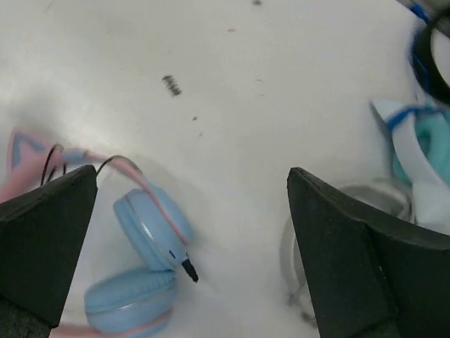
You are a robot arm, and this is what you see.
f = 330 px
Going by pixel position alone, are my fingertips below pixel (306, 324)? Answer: no
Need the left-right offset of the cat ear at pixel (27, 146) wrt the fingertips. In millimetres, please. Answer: 180mm left
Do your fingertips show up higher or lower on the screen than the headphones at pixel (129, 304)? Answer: higher
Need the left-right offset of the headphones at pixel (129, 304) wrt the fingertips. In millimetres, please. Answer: 57mm left
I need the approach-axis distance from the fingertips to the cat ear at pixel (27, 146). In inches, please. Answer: 5.1in
